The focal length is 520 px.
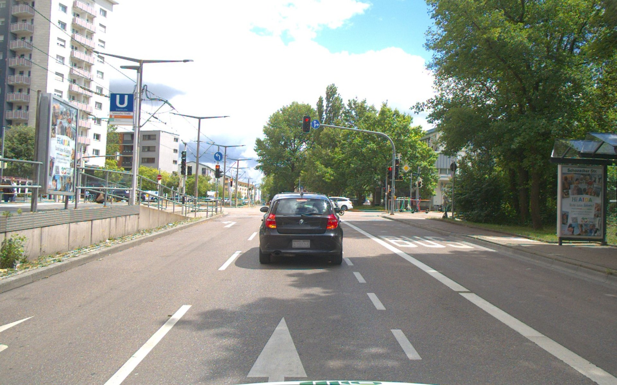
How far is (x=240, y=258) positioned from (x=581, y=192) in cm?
1003

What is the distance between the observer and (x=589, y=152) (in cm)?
1343

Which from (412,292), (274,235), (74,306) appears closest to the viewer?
(74,306)

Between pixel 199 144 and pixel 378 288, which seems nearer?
pixel 378 288

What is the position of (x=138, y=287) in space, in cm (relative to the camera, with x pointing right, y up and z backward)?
(-268, -144, -795)

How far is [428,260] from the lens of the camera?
38.2 ft

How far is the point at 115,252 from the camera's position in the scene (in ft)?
39.1

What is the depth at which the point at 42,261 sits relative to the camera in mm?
9280

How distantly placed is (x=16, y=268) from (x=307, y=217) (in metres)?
5.05

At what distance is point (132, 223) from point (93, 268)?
545 cm

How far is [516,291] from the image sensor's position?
805cm

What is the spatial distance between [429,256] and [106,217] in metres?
7.92

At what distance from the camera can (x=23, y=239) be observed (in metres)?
8.78

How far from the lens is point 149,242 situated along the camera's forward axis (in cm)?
1465

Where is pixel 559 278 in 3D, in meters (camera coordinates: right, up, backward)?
(4.40, -1.52, -9.28)

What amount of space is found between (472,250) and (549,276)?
14.2 feet

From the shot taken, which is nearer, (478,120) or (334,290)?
(334,290)

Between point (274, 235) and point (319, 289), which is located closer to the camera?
point (319, 289)

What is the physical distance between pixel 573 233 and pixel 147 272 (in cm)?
1179

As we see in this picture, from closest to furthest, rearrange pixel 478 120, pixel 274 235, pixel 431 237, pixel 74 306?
pixel 74 306 < pixel 274 235 < pixel 431 237 < pixel 478 120

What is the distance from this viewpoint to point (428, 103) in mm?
22161

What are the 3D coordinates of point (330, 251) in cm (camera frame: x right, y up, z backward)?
(33, -114, -997)

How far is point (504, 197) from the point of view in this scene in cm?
2997
